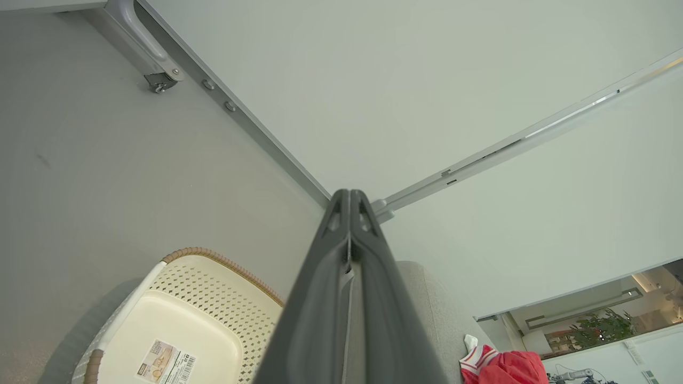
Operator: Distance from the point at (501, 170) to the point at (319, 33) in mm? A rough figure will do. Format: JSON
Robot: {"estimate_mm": 723}
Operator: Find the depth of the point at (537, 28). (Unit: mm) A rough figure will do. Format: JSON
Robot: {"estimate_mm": 622}
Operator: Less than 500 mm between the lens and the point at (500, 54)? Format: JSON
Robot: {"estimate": false}
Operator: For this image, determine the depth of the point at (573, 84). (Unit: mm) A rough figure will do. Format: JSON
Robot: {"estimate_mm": 698}
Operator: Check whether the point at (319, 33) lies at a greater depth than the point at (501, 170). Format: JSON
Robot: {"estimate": false}
